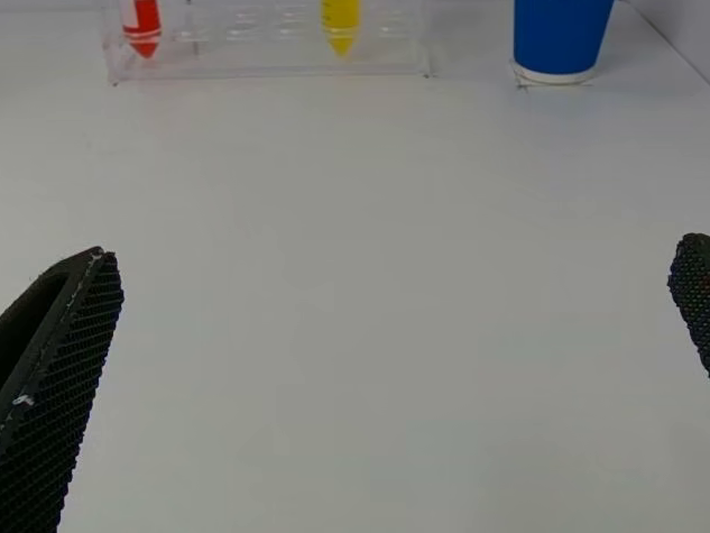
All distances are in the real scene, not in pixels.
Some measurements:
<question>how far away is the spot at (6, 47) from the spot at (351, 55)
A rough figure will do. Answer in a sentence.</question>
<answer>I get 12in.</answer>
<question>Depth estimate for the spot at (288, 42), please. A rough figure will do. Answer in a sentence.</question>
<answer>Its depth is about 22in.</answer>
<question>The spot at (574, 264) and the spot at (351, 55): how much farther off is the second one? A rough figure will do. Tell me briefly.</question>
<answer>Approximately 7in.</answer>
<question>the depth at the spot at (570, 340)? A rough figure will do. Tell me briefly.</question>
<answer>Roughly 13in from the viewpoint.</answer>
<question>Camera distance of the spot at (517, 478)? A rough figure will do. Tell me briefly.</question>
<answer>Approximately 10in.</answer>
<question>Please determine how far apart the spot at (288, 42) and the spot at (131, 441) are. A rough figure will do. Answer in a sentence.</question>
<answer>My estimate is 15in.</answer>
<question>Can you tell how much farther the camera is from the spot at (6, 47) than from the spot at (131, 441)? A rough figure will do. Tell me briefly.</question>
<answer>Roughly 13in farther from the camera.</answer>
